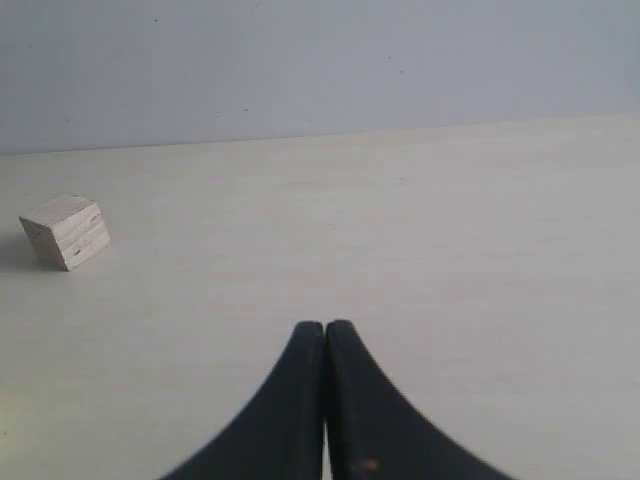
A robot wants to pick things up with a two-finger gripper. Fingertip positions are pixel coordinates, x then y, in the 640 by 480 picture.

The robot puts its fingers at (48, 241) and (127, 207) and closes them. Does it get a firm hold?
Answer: No

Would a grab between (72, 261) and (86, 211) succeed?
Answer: Yes

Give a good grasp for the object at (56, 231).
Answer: [[17, 250], [113, 218]]

